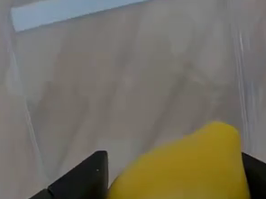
[INFO] the spot at pixel [221, 44] camera range: 6.2 inches
[INFO] the yellow lemon near [176, 198] depth value: 2.8 inches
[INFO] the spot at pixel [130, 185] depth value: 3.0 inches
[INFO] depth to the spot at pixel [85, 103]: 6.5 inches
[INFO] depth to the spot at pixel [214, 151]: 3.2 inches
[INFO] camera depth of the spot at pixel [61, 147]: 6.6 inches
[INFO] the spot at pixel [109, 152] z-depth: 6.6 inches
